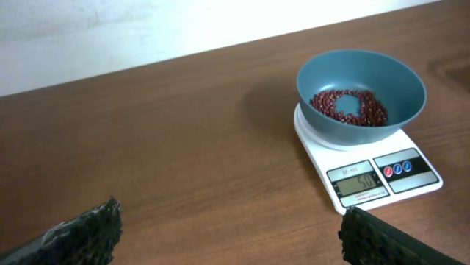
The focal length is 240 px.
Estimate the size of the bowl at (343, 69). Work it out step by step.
Real size ≈ 16.8 cm
Opposite edges: (300, 103), (424, 87)
Size in pixels = √((424 - 300)² + (103 - 87)²) = 125 px
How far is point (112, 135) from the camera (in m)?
0.46
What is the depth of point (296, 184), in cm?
35.9
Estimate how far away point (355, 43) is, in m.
0.58
